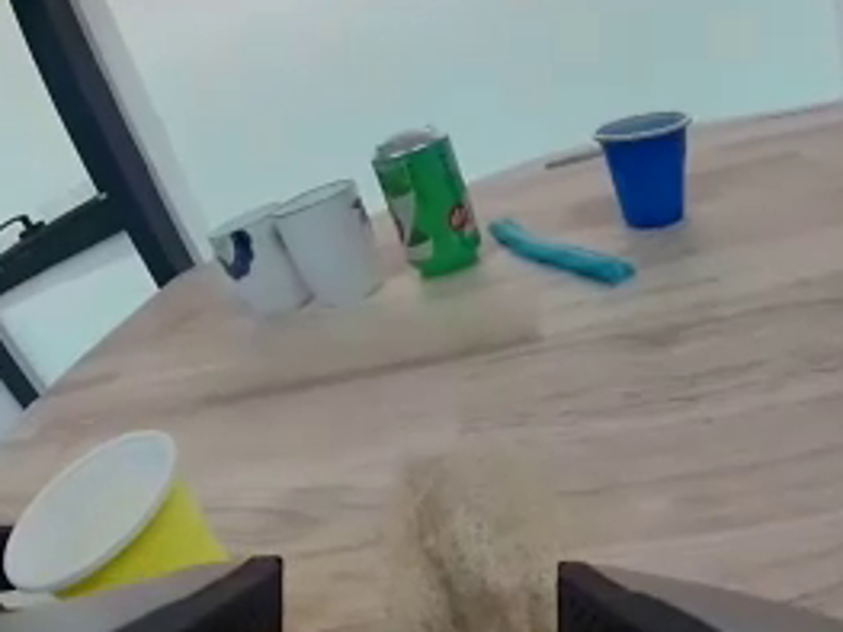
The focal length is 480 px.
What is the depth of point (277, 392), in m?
0.329
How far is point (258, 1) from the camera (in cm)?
83.3
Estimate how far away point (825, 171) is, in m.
0.329
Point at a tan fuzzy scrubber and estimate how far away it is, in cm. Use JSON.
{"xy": [475, 540], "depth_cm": 17.6}
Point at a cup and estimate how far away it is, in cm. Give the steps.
Position in the image: (325, 226)
Edges: (296, 263), (369, 230)
Span in pixels = sqrt((369 - 296)**2 + (263 - 230)**2) = 80 px
True span ~ 6.7 cm
Depth = focal length * true span / span in pixels = 480 * 6.7 / 80 = 40.2 cm
